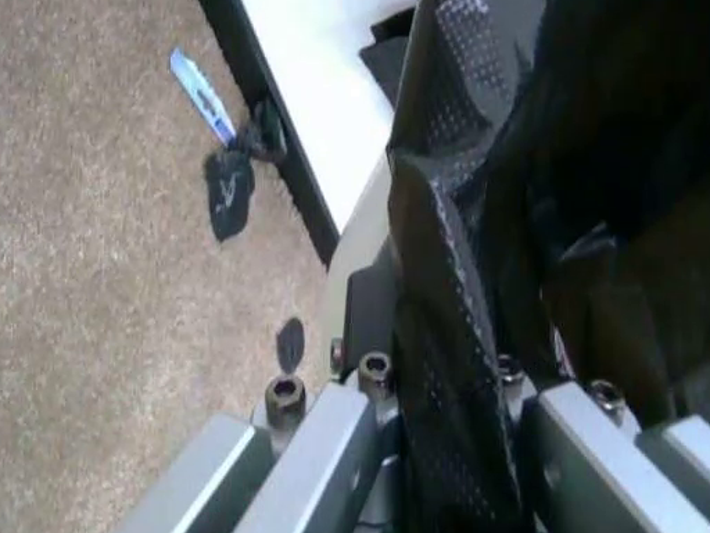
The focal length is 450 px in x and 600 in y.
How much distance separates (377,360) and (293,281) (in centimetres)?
57.7

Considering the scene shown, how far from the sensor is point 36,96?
0.36 m

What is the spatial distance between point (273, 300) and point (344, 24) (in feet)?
1.00

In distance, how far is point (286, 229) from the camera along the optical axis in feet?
2.10

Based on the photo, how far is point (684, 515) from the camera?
0.196 feet

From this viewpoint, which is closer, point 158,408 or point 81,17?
point 81,17

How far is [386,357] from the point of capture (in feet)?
0.32

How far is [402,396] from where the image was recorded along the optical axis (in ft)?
0.30

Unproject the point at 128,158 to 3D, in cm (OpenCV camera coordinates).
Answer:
(-21.6, -7.7, 43.3)

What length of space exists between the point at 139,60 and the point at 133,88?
0.02 meters

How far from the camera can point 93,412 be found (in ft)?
1.38

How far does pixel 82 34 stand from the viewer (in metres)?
0.39

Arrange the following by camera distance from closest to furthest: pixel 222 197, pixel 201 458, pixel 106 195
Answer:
1. pixel 201 458
2. pixel 106 195
3. pixel 222 197

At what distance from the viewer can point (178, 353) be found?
500 millimetres

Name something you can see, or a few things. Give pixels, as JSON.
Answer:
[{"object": "garbage bag", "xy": [598, 132]}]

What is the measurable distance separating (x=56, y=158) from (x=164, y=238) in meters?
0.12

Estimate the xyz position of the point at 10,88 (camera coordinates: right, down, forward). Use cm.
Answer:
(-26.2, -10.2, 34.7)

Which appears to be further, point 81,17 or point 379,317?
point 81,17
